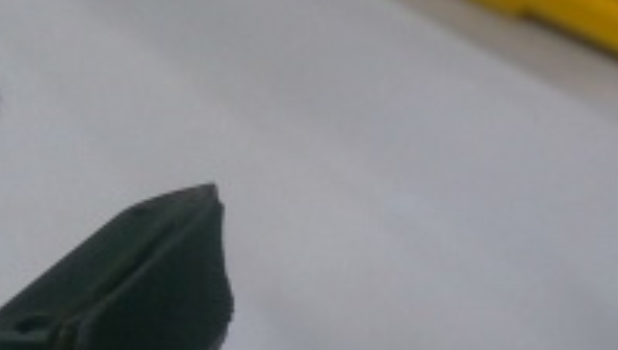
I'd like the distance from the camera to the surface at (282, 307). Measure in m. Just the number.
0.187
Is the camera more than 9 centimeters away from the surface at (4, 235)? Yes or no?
yes
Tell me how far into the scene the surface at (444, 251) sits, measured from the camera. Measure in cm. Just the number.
19.7
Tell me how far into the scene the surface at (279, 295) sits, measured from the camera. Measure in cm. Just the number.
19.1
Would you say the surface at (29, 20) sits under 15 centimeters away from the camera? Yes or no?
no
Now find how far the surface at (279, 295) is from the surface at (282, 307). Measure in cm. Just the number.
0.4
